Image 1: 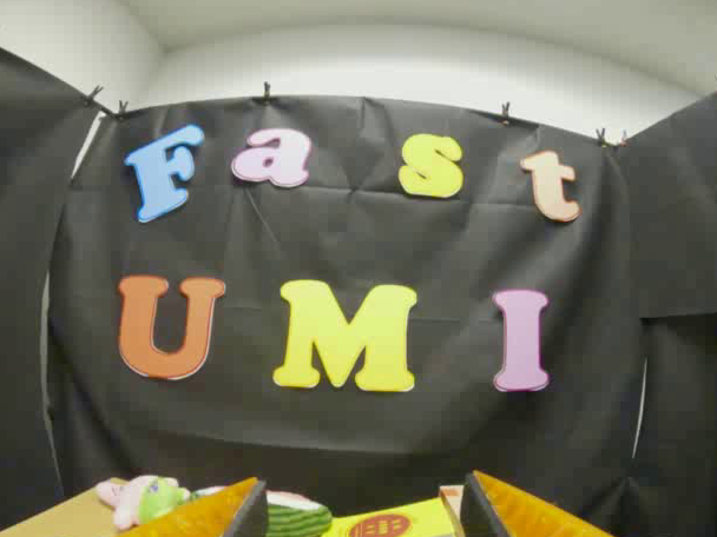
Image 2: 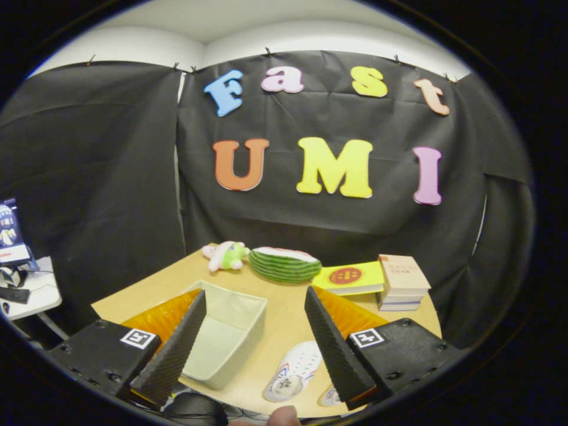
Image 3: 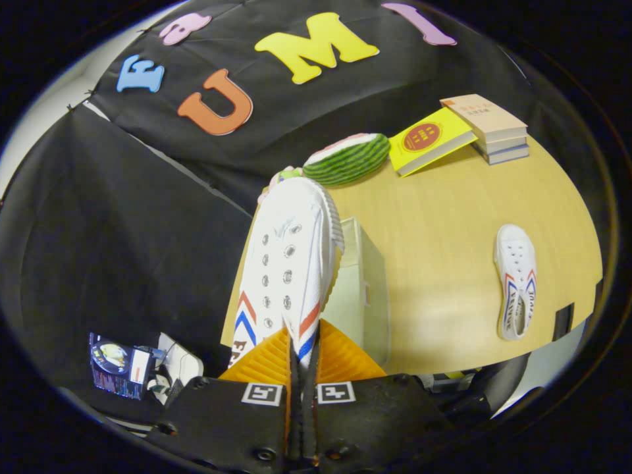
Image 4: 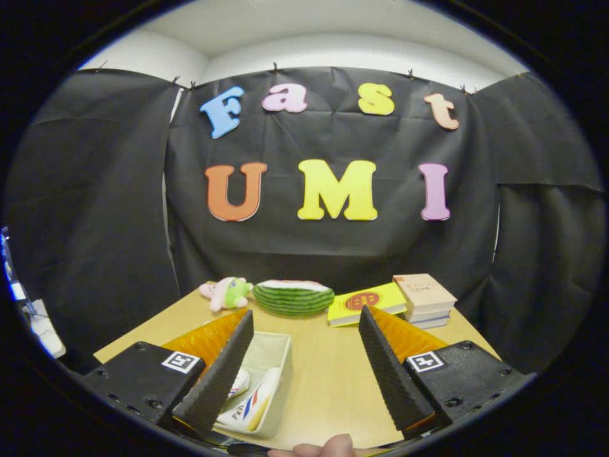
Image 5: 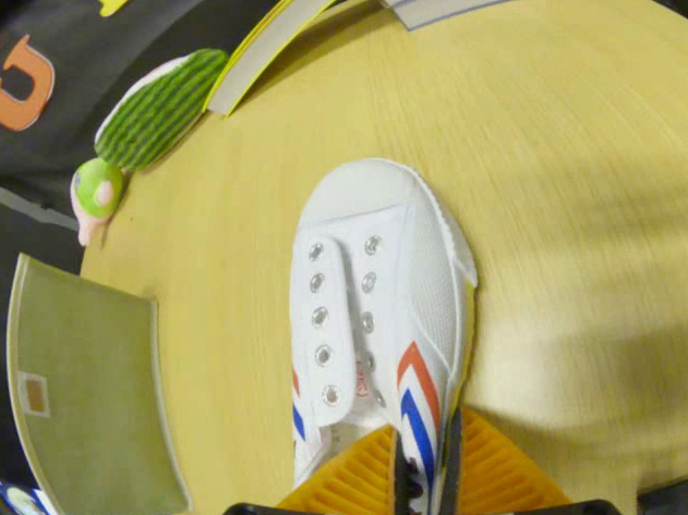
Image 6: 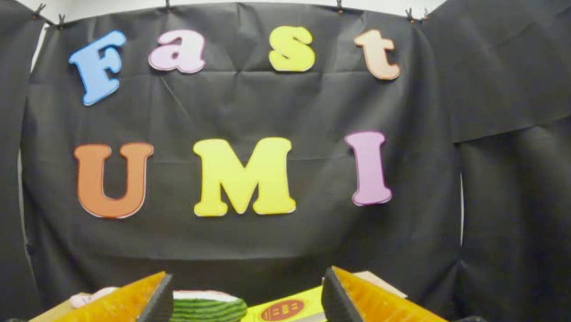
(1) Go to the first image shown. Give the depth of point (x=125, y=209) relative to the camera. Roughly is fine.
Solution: Approx. 118 cm.
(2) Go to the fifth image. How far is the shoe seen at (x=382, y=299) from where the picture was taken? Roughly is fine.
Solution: Approx. 15 cm.
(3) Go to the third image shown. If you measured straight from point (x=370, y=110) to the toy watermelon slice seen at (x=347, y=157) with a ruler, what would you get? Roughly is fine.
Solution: Approx. 32 cm.
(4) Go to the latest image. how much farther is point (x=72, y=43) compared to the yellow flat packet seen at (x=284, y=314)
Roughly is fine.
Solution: Approx. 49 cm.
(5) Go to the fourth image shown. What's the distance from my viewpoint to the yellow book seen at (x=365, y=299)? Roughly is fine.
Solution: Approx. 66 cm.
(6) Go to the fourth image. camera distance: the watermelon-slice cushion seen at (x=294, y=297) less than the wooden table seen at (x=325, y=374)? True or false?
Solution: False.
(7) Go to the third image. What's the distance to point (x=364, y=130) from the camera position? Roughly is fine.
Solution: Approx. 74 cm.
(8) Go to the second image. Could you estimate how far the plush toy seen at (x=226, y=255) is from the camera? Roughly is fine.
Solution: Approx. 75 cm.
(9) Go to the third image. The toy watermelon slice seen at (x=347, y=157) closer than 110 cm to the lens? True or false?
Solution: True.
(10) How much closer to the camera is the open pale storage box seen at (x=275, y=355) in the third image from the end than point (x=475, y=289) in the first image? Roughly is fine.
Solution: 69 cm.
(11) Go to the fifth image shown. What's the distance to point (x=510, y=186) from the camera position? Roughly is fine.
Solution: Approx. 17 cm.
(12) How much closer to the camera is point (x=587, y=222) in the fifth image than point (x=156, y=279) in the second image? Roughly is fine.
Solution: 52 cm.
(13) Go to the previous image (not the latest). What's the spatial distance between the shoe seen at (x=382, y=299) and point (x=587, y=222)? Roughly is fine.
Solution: Approx. 10 cm.
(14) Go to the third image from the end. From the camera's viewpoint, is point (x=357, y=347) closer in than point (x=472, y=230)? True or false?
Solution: True.
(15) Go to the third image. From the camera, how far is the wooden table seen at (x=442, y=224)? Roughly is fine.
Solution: Approx. 44 cm.
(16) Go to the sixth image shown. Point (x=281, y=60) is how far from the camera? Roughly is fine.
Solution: Approx. 119 cm.
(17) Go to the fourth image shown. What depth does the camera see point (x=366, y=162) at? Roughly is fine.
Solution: Approx. 90 cm.
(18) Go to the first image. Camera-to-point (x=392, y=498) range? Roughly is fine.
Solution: Approx. 81 cm.
